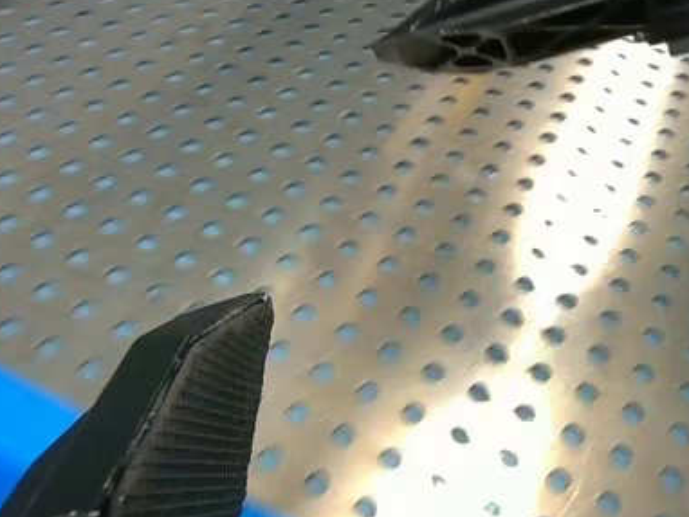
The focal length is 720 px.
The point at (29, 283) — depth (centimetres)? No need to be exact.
27 centimetres
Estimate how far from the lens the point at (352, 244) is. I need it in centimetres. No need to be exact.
28 centimetres
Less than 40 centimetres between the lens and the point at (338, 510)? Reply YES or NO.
YES
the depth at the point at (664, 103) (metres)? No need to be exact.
0.34 metres
